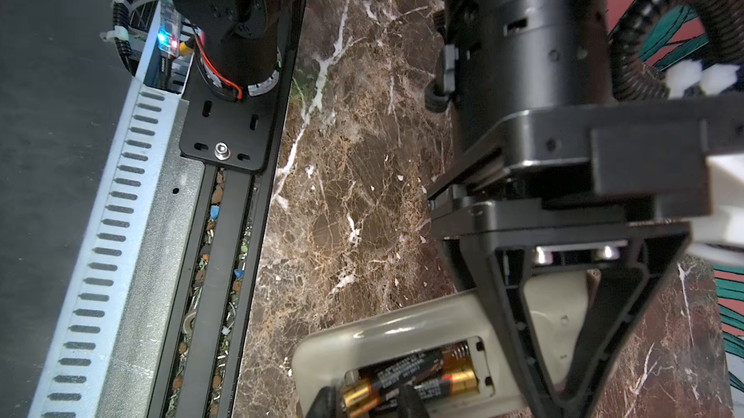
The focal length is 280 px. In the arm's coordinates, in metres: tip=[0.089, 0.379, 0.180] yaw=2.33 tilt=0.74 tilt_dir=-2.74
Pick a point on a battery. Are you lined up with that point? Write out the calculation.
Battery: at (413, 369)
Spot straight below the gripper: (351, 391)
Gap right in the picture: about 0.025 m
Gap up in the picture: about 0.007 m
Picture right, in the arm's axes = (cos(yaw), sin(yaw)) = (cos(2.33), sin(2.33)) = (-0.688, 0.725)
Picture up, in the arm's axes = (-sin(yaw), cos(yaw)) = (-0.725, -0.688)
Move = gap right * picture right + gap up * picture up = 0.025 * (-0.688, 0.725) + 0.007 * (-0.725, -0.688) = (-0.022, 0.013) m
New position = tip + move = (0.089, 0.379) + (-0.022, 0.013) = (0.067, 0.392) m
Length of the move = sqrt((-0.022)^2 + 0.013^2) = 0.026 m
Lined up (within 0.02 m)? 0.026 >= 0.02, so no
